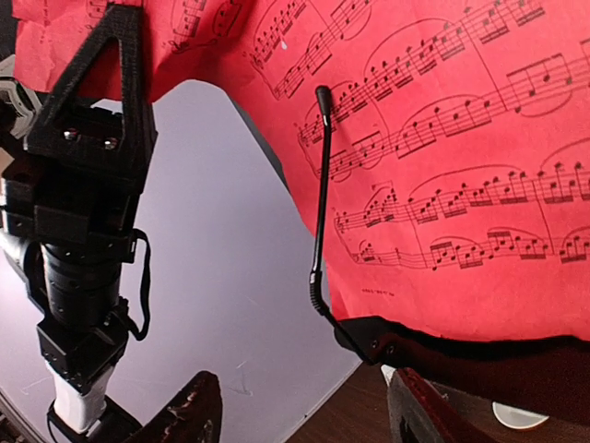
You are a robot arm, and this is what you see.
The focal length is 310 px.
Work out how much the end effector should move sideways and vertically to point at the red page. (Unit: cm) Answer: Aiming the tool tip at the red page without moving forward requires 5.5 cm to the right and 4.2 cm up.
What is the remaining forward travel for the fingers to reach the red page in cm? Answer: Looking down the gripper's axis, the fingertips are behind the red page by 2.8 cm.
